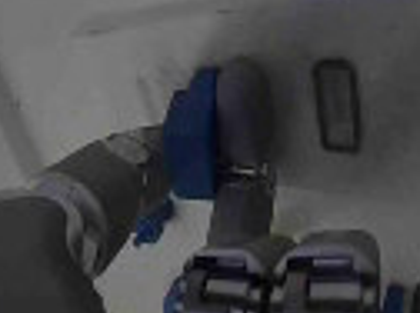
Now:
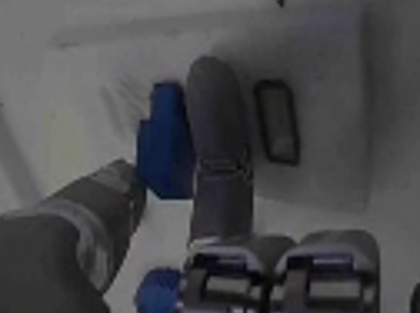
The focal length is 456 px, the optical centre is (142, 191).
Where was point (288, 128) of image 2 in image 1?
[348, 112]
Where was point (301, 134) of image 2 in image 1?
[362, 119]
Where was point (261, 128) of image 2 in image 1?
[318, 113]
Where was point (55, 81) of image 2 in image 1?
[83, 72]
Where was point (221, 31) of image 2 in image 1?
[278, 8]
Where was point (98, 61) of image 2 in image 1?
[134, 47]
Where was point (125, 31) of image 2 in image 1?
[165, 13]
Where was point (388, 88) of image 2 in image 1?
out of view
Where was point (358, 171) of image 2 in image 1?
out of view
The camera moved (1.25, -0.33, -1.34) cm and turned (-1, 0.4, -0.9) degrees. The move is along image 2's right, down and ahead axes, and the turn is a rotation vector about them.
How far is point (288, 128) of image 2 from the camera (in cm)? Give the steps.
Match in image 1: (348, 112)
Lens distortion: too large to triangulate
Depth by eye ≈ 12.6 cm
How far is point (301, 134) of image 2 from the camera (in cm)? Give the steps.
Match in image 1: (362, 119)
Lens distortion: too large to triangulate
Depth by eye ≈ 12.5 cm
